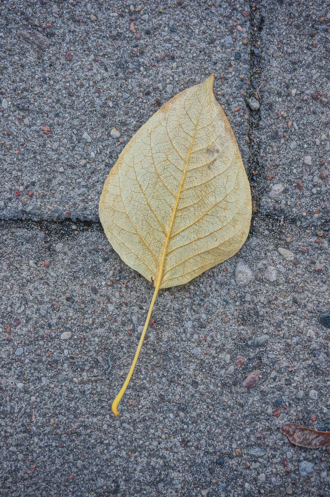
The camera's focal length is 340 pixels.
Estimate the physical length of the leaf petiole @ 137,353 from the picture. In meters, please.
Roughly 0.051 m at its longest.

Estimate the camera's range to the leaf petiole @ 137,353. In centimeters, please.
The leaf petiole @ 137,353 sits about 12.3 cm away.

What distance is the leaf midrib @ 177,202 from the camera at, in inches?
I'd estimate 4.6 in.

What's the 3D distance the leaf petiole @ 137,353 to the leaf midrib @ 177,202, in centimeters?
They're about 5.6 cm apart.

